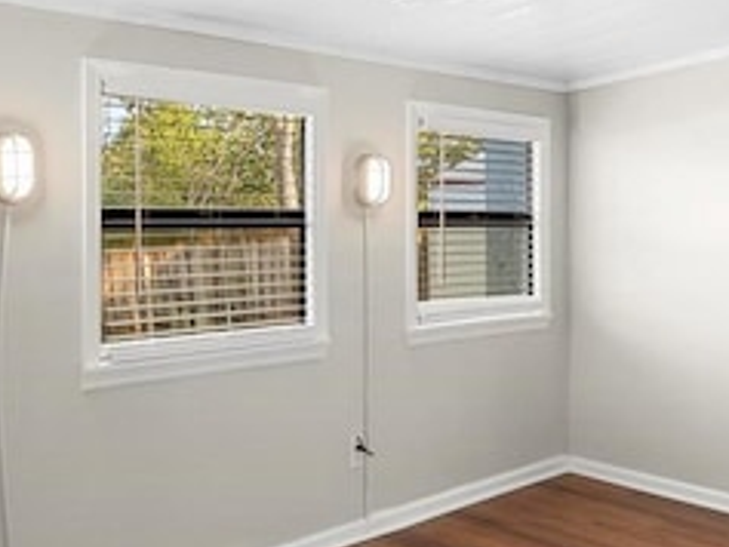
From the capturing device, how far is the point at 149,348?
3.37 metres

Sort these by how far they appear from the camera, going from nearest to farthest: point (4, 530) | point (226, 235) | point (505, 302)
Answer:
point (4, 530) → point (226, 235) → point (505, 302)

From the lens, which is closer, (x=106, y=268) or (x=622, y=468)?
(x=106, y=268)

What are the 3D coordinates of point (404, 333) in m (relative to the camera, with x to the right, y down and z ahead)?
(0.18, 0.28, 4.27)

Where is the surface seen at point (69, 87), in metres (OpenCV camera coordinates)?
(-1.07, -0.67, 3.11)

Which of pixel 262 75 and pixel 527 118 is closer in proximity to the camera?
pixel 262 75

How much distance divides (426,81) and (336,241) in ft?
3.24

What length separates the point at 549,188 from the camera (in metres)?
4.99

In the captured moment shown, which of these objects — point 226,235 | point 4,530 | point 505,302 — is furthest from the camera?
point 505,302

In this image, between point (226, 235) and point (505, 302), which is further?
point (505, 302)

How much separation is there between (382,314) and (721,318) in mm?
1670

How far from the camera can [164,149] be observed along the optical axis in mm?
3426

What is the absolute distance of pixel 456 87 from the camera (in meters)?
4.51

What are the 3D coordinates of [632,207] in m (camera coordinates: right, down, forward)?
(1.41, -0.36, 4.79)

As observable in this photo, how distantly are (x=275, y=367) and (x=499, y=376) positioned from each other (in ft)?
4.85

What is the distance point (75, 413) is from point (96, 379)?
0.46 feet

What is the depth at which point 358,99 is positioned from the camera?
4.06 m

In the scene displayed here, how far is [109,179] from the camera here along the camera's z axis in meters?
3.27

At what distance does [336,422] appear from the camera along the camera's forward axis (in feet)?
13.1

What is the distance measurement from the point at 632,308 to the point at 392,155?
1.61 metres

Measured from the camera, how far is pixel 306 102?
12.6 feet

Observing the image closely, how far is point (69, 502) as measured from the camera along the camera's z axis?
10.3 feet

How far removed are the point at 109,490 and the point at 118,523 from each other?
0.14 meters
